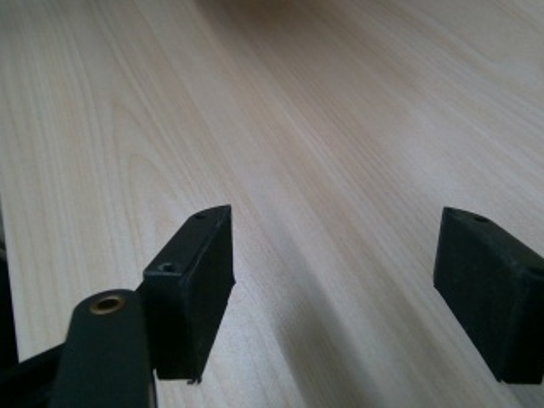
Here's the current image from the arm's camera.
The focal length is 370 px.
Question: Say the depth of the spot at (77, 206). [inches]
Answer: 6.9 inches or so.

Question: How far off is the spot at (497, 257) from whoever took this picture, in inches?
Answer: 2.7 inches.

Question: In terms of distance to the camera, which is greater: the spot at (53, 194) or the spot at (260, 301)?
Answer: The spot at (53, 194) is deeper.

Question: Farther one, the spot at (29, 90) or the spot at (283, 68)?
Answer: The spot at (29, 90), it's more distant.

